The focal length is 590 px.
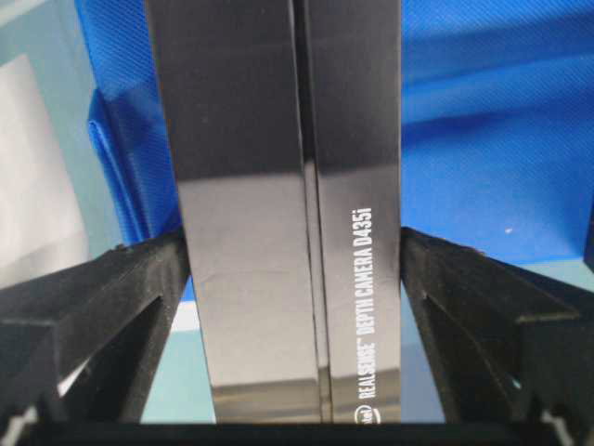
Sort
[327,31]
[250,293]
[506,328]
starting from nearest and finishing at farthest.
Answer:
[506,328] → [327,31] → [250,293]

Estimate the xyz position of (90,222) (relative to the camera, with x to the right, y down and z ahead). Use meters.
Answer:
(-0.063, 0.001, 0.190)

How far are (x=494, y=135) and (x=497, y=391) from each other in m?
0.131

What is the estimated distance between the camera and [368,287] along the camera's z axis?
154 mm

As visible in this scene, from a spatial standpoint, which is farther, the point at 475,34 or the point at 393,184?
the point at 475,34

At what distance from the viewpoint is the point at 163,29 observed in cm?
12.2

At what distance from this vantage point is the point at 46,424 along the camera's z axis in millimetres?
90

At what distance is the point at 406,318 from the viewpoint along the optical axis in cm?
27.2

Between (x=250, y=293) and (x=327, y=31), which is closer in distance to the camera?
(x=327, y=31)

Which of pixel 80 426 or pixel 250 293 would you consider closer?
pixel 80 426

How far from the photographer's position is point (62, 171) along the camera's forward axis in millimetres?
171

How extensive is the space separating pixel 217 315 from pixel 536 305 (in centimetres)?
8.3

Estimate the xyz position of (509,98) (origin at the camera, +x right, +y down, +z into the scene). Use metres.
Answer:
(0.083, -0.046, 0.222)

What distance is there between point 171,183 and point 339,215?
10.2cm

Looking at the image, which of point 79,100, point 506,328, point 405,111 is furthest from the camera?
point 405,111

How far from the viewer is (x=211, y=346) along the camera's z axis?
159mm

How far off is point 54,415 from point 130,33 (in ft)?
0.449

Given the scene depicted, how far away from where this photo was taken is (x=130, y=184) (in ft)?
0.715

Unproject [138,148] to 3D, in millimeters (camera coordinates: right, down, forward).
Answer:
(-54, -26, 216)

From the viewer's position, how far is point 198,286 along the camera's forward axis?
5.91 inches

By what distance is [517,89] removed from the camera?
0.221 metres

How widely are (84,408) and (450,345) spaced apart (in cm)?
8.1

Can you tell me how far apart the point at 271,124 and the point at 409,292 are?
5.8cm
